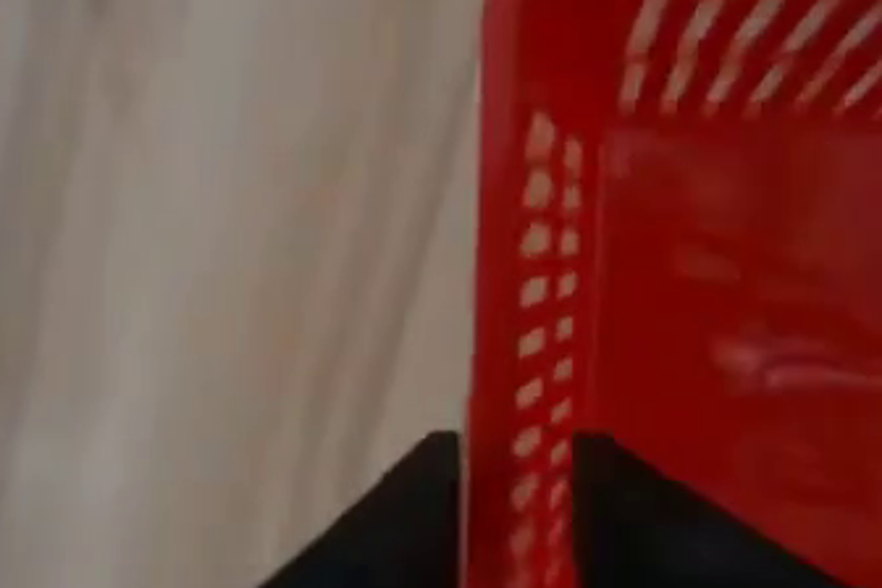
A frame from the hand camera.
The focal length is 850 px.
what's the in-plane offset to the red basket at (x=880, y=169) from the tool tip's line Answer: 6.8 cm to the right, 3.0 cm up
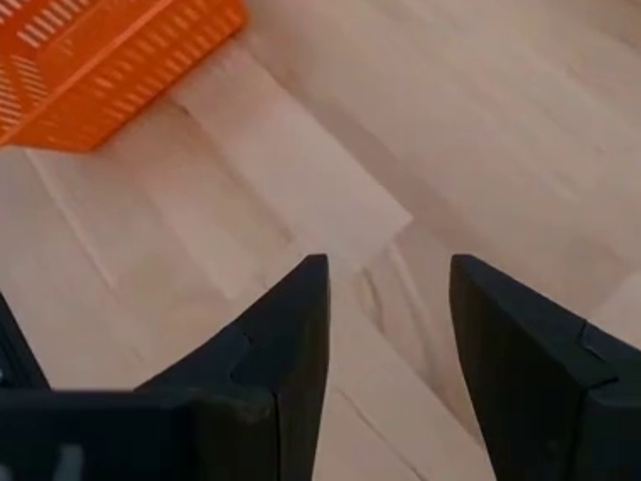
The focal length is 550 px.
what's the in-plane offset to the orange basket at (x=103, y=5) from the tool tip's line Answer: 16.3 cm to the left, 3.8 cm up
